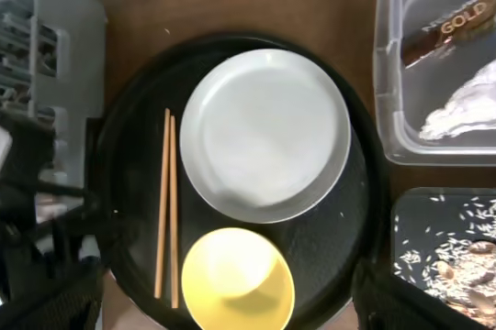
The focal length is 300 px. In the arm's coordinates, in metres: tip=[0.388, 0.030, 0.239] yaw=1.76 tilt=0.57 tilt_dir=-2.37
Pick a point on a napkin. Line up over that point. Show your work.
Napkin: at (477, 92)
Where the gripper would land: (301, 206)
Gap right in the picture ~ 0.145 m
Gap up in the picture ~ 0.103 m
Picture right, in the arm's axes = (cos(yaw), sin(yaw)) = (cos(1.76), sin(1.76)) = (-0.188, 0.982)
Picture up, in the arm's axes = (-sin(yaw), cos(yaw)) = (-0.982, -0.188)
Move = gap right * picture right + gap up * picture up = 0.145 * (-0.188, 0.982) + 0.103 * (-0.982, -0.188) = (-0.128, 0.123) m
New position = tip + move = (0.388, 0.030) + (-0.128, 0.123) = (0.260, 0.153) m
Length of the move = sqrt((-0.128)**2 + 0.123**2) = 0.178 m
Lined up to begin with (within 0.02 m)? 0.178 >= 0.02, so no
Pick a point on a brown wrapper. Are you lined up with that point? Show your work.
Brown wrapper: at (449, 32)
Where the gripper would land: (301, 206)
Gap right in the picture ~ 0.125 m
Gap up in the picture ~ 0.152 m
Picture right, in the arm's axes = (cos(yaw), sin(yaw)) = (cos(1.76), sin(1.76)) = (-0.188, 0.982)
Picture up, in the arm's axes = (-sin(yaw), cos(yaw)) = (-0.982, -0.188)
Move = gap right * picture right + gap up * picture up = 0.125 * (-0.188, 0.982) + 0.152 * (-0.982, -0.188) = (-0.173, 0.094) m
New position = tip + move = (0.388, 0.030) + (-0.173, 0.094) = (0.215, 0.124) m
Length of the move = sqrt((-0.173)**2 + 0.094**2) = 0.197 m
Lined up (within 0.02 m)? 0.197 >= 0.02, so no
